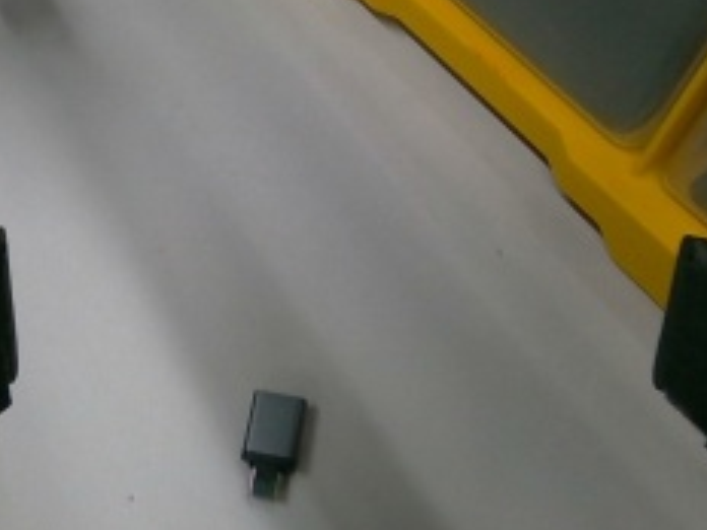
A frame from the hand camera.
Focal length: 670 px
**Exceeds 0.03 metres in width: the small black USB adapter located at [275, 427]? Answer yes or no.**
no

